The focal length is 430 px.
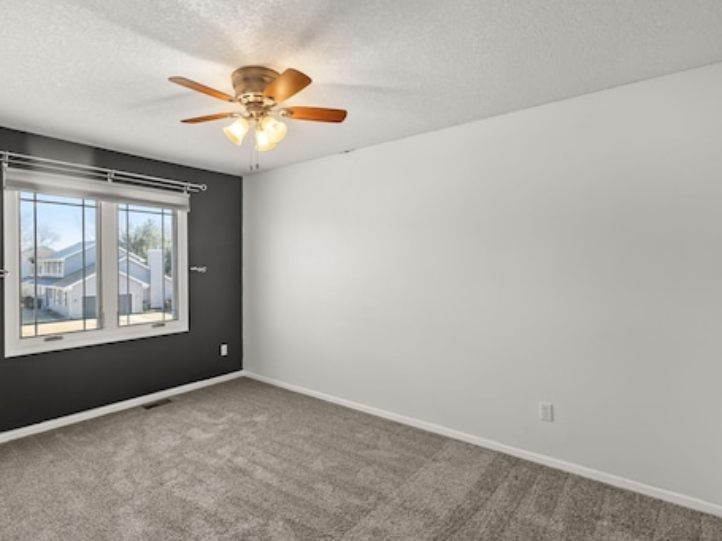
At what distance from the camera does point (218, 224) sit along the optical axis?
15.2ft

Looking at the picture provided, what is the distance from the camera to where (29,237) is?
124 inches

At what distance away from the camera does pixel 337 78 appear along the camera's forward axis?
2467 mm

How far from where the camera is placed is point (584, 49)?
7.58 ft

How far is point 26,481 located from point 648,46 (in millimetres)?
4169

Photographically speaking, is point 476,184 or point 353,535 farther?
point 476,184

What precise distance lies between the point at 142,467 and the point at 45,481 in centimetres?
55

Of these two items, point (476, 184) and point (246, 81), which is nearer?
point (246, 81)

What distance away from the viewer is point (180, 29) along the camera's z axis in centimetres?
186

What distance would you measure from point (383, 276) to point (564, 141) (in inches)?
65.1

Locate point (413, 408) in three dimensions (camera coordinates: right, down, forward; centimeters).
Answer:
(41, 114, 364)

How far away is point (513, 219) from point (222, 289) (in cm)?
306

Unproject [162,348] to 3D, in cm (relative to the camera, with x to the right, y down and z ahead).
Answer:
(-196, 76, 405)

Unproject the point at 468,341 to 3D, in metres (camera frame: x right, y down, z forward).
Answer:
(0.78, 0.53, 3.34)

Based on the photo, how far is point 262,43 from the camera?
201 cm

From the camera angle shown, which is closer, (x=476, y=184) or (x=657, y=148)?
(x=657, y=148)

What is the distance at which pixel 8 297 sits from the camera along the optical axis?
298 cm

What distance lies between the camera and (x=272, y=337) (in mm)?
4658

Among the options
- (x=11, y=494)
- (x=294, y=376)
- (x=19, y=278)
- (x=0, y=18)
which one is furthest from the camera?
(x=294, y=376)

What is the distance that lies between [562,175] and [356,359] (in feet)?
7.26

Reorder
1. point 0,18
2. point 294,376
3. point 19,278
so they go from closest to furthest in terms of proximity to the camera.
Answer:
1. point 0,18
2. point 19,278
3. point 294,376

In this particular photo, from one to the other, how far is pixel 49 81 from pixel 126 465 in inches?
94.6

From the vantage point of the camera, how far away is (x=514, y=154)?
3128 millimetres
